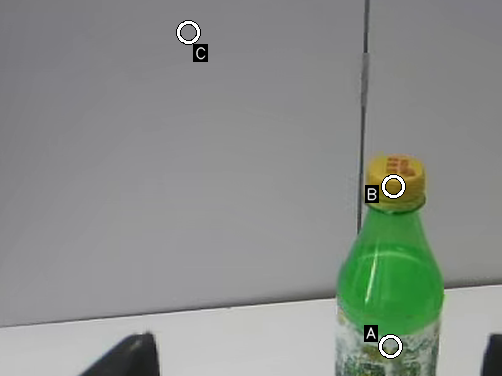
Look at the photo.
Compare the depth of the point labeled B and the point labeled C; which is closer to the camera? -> Out of the point labeled B and the point labeled C, closest to the camera is the point labeled B.
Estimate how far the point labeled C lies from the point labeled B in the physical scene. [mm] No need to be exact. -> The segment joining the point labeled B and the point labeled C has a length of 242mm.
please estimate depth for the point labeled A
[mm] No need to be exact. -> In this image, the depth of the point labeled A is roughly 336mm.
